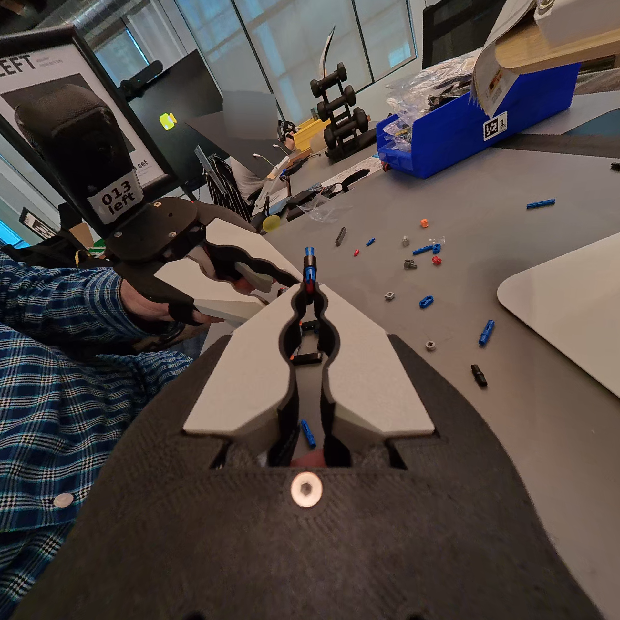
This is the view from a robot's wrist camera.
The z-distance from the camera to the surface at (406, 192) is 494 millimeters.
Between the surface at (385, 39) and the surface at (603, 6), the object deeper in the scene is the surface at (385, 39).
In this image, the depth of the surface at (524, 84) is roughly 423 millimeters.
Ranking the surface at (438, 347) and the surface at (37, 80) by depth, the farther comes out as the surface at (37, 80).
The surface at (327, 387) has a depth from the camera of 75 millimeters.
